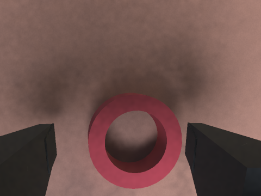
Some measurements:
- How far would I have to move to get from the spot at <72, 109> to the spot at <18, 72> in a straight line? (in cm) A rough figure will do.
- approximately 3 centimeters
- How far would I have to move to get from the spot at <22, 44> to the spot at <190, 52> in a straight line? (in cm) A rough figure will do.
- approximately 9 centimeters
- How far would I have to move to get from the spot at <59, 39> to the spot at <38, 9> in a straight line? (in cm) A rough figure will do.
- approximately 2 centimeters
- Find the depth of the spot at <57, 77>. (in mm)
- approximately 154 millimeters
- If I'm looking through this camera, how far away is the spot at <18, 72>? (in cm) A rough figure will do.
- approximately 15 centimeters
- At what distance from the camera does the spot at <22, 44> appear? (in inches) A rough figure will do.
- approximately 6 inches
